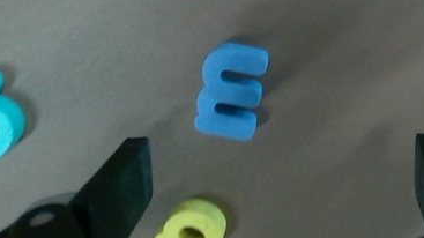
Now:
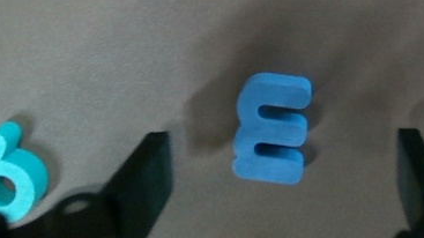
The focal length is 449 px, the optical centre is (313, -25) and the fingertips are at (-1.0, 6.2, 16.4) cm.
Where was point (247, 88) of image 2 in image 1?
[213, 55]
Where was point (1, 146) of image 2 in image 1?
out of view
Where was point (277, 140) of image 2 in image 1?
[235, 101]
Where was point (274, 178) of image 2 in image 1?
[230, 134]
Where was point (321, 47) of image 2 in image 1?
[280, 25]
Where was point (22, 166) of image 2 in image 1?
[3, 111]
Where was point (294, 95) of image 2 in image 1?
[252, 63]
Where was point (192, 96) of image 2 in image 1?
[164, 60]
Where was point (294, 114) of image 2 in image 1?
[251, 80]
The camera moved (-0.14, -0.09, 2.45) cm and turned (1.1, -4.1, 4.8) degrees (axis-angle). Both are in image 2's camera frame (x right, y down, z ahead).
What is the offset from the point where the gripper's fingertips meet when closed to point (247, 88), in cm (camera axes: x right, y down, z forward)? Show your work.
Match in image 1: (213, 55)
Lens distortion: small
With the camera's turn undone = (213, 55) rotated by (-1.1, 4.1, -4.8) degrees = (253, 70)
Parallax in y = 70 − 88 = -18 px
Pixels from centre = 70 − (-25) = 95 px
Depth = (focal length × move down − pixels from centre × move ahead) ÷ parallax = (449 × (-0.09) − 95 × 2.45) ÷ (-18) = (-40.41 − 232.75) ÷ (-18) = -273.16 ÷ (-18) = 15.2 cm
Right of the camera = (x − centre x) × depth ÷ focal length = (247 − 313) × 15.2 ÷ 449 = -2.2 cm
Down from the camera = (y − centre y) × depth ÷ focal length = (88 − (-25)) × 15.2 ÷ 449 = 3.8 cm
Offset = (right, down, depth) − fingertips = (-2.2, 3.8, 15.2) − (-1.0, 6.2, 16.4) = (-1.2, -2.4, -1.2) cm
Between the fingers? no
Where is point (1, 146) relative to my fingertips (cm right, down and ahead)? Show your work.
Match in image 1: out of view, so can't triangulate
Depth by eye ≈ 15.4 cm
Right of the camera = (x − centre x) × depth ÷ focal length = (1 − 313) × 15.4 ÷ 449 = -10.7 cm
Down from the camera = (y − centre y) × depth ÷ focal length = (146 − (-25)) × 15.4 ÷ 449 = 5.9 cm
Offset = (right, down, depth) − fingertips = (-10.7, 5.9, 15.4) − (-1.0, 6.2, 16.4) = (-9.7, -0.3, -1.0) cm
Between the fingers? no
